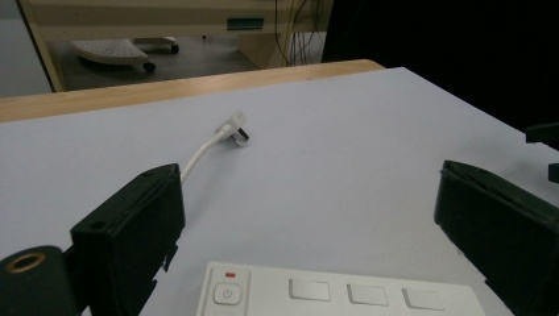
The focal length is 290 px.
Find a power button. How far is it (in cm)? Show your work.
Location: (227, 290)
Endpoints: (214, 294), (240, 294)
Size in the image = 240 − 214 = 26 px
Physical size ≈ 1.8 cm
Depth = focal length × physical size / size in the image = 290 × 1.8 / 26 = 20.1 cm
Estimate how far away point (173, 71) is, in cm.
165.6
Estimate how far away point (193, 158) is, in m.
0.257
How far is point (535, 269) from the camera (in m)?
0.062
